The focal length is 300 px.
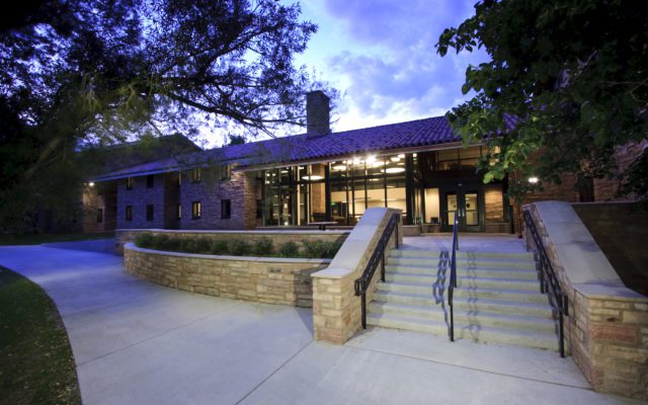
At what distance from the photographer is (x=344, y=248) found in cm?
580

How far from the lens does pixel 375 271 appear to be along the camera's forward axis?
6.01m

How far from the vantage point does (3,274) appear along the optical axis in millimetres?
11758

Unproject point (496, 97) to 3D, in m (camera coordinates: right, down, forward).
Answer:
(1.73, -1.05, 3.00)

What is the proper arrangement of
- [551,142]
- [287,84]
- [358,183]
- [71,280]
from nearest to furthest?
[551,142]
[287,84]
[71,280]
[358,183]

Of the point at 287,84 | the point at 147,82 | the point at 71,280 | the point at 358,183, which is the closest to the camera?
the point at 147,82

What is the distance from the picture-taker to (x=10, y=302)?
7.74m

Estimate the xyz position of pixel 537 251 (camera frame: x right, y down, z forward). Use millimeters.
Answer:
(4218, 972, 5930)

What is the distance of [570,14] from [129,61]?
6.14 metres

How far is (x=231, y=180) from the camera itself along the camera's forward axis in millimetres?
17031

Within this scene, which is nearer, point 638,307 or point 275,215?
point 638,307

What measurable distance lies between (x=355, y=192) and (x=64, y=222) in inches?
417

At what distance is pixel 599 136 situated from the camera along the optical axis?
2176mm

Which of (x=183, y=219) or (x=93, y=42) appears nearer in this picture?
(x=93, y=42)

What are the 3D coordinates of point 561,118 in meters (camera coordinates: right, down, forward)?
(3.32, -1.17, 4.19)

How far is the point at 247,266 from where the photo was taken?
7.18m

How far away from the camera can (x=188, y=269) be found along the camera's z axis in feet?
27.4

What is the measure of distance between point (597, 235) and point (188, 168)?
30.0ft

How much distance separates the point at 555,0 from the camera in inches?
86.4

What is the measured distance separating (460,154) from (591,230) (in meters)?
10.5

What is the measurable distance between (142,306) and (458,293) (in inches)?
273

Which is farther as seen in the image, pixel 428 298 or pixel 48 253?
pixel 48 253

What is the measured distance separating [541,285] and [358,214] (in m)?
9.55
